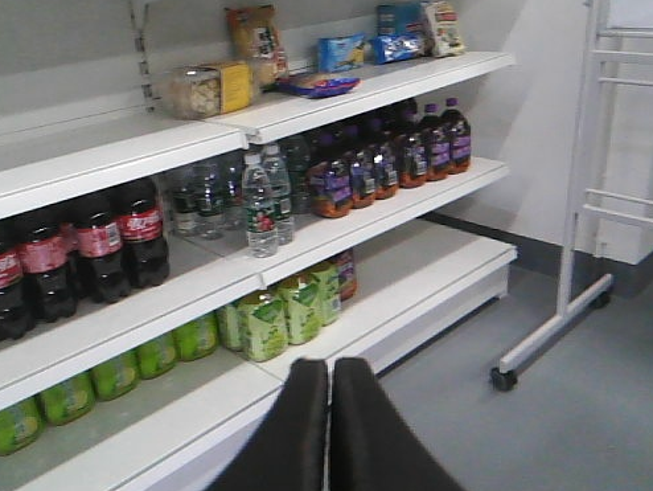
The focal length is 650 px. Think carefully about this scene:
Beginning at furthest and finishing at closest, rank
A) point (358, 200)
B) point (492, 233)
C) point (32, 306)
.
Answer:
1. point (492, 233)
2. point (358, 200)
3. point (32, 306)

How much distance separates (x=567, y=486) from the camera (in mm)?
1288

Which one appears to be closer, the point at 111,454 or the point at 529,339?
the point at 111,454

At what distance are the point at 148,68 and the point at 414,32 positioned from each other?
756 mm

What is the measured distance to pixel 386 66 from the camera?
5.573ft

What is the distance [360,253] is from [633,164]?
0.79 metres

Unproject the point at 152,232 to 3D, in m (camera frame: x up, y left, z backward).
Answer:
(0.025, 0.332, -1.251)

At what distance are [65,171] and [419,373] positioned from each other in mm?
991

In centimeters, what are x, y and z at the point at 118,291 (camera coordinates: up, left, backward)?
(-8.8, 39.4, -124.3)

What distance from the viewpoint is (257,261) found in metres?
1.37

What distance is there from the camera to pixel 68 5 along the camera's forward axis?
1.26 metres

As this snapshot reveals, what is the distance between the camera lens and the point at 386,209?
1.58 meters

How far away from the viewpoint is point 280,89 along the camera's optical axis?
59.22 inches

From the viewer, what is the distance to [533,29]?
184.3 centimetres

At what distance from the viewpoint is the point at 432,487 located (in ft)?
0.25

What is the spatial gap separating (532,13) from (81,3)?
120.0 cm

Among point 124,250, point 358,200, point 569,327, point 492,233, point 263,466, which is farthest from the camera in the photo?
point 492,233

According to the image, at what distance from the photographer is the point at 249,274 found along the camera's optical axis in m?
1.32

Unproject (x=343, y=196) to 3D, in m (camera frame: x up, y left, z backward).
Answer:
(0.115, -0.038, -1.537)

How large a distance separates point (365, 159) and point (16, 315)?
0.82 m

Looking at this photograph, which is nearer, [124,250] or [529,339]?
[124,250]

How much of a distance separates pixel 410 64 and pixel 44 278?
103.6 centimetres

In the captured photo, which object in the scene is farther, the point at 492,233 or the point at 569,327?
the point at 492,233
